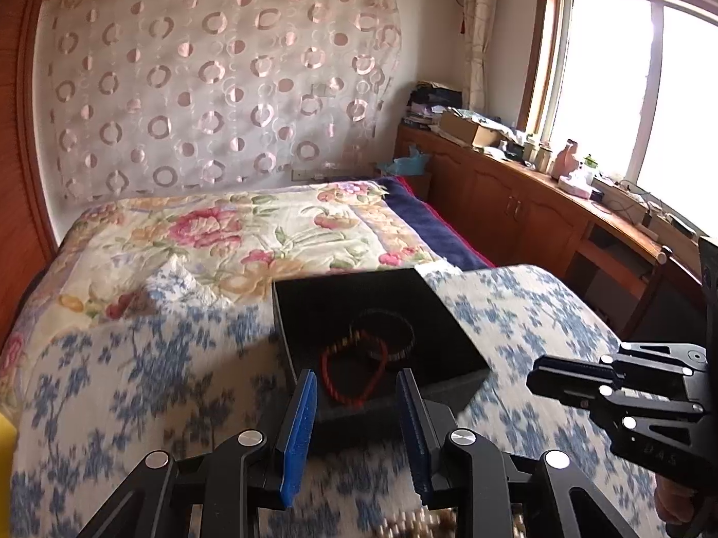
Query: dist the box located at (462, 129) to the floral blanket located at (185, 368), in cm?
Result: 182.8 cm
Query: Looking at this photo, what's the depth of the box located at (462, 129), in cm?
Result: 154.9 cm
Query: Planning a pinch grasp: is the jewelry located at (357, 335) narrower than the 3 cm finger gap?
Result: nope
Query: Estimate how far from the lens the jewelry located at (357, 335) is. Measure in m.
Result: 0.263 m
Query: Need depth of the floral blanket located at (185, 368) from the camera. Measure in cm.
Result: 23.0 cm
